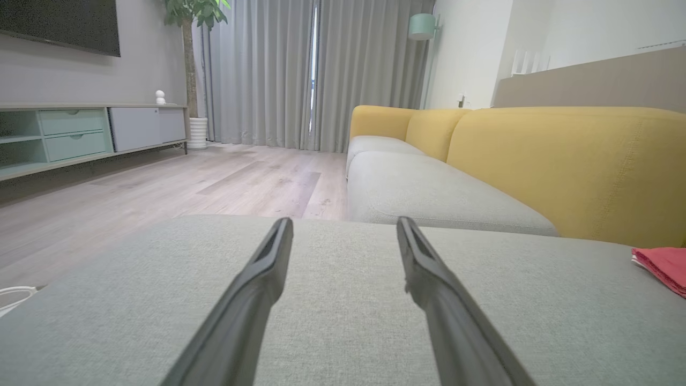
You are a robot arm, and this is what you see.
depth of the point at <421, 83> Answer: 3.464 meters.
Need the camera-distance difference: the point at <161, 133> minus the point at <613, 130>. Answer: 1.652 meters.
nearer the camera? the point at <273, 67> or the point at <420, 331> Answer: The point at <420, 331>.
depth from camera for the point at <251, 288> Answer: 0.071 meters.
